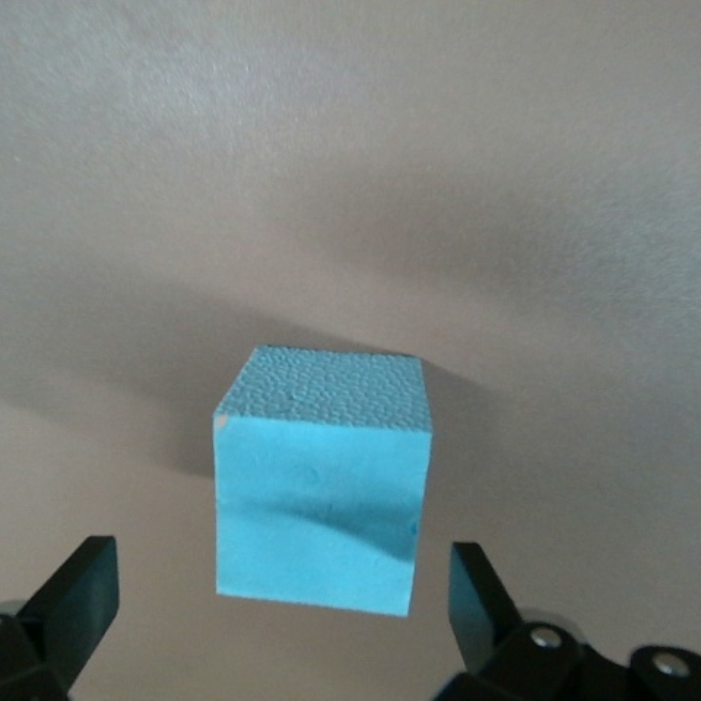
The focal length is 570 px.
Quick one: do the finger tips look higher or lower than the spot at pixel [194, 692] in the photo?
higher

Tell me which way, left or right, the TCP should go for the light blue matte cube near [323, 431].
right

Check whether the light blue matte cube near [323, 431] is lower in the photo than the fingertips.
no

